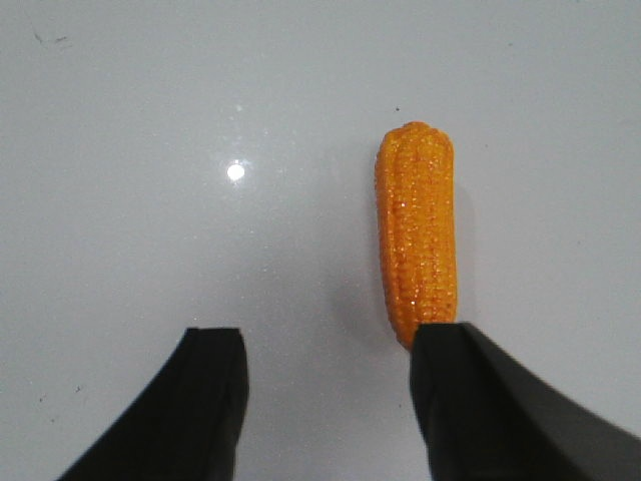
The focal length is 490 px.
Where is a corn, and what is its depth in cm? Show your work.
Pixel: (415, 162)
Edge pixels: (380, 236), (454, 234)
Size in the image = sqrt((454 - 380)**2 + (236 - 234)**2) = 74 px
True size ~ 4.0 cm
Distance = focal length * true size / size in the image = 490 * 4.0 / 74 = 26.5 cm
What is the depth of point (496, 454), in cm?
7.7
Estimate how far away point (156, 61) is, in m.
0.383
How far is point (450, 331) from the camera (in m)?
0.107
